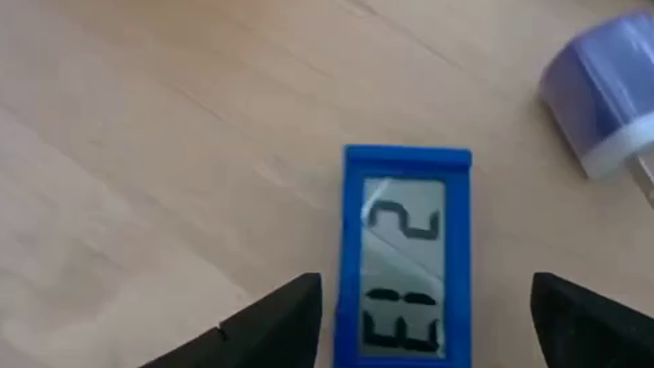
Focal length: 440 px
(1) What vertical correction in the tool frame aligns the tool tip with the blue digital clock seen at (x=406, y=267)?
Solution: 0.3 centimeters up
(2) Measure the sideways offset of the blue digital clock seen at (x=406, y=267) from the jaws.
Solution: 0.5 centimeters to the left
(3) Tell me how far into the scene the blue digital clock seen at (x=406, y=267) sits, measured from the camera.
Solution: roughly 11.2 centimeters
